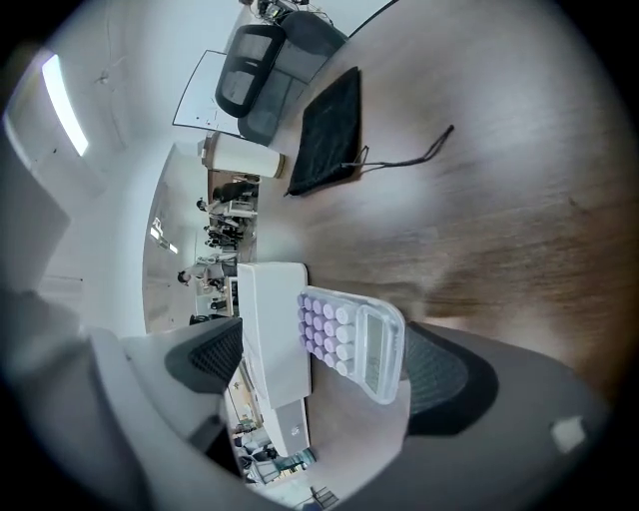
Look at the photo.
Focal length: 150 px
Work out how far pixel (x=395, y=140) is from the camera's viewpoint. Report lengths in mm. 114
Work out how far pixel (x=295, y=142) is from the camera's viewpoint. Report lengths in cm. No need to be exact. 29
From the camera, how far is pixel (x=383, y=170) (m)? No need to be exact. 0.13
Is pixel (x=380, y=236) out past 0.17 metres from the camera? Nope.
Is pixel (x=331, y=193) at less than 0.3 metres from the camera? Yep.
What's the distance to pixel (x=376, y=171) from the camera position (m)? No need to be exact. 0.13
